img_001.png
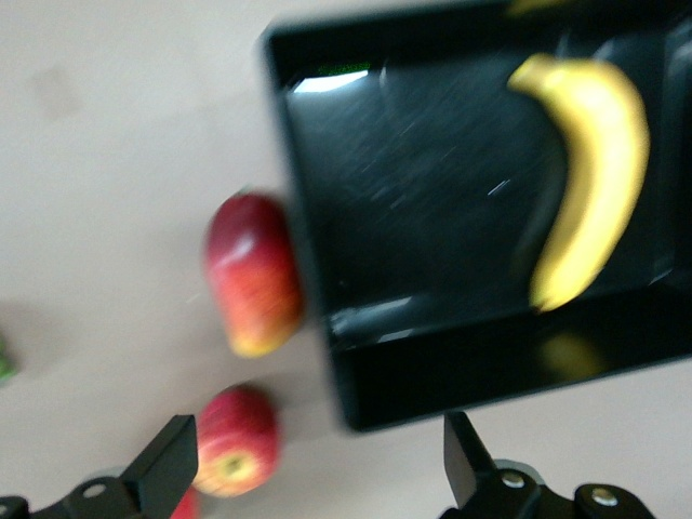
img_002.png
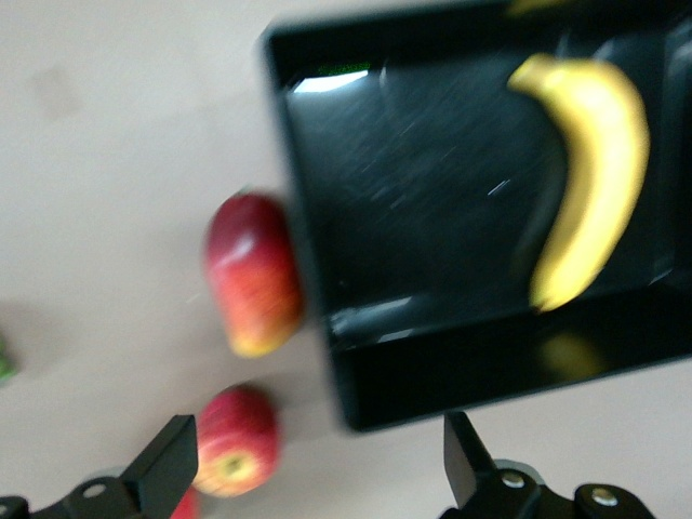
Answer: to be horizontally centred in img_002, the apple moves right.
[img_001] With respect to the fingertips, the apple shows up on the left side of the frame.
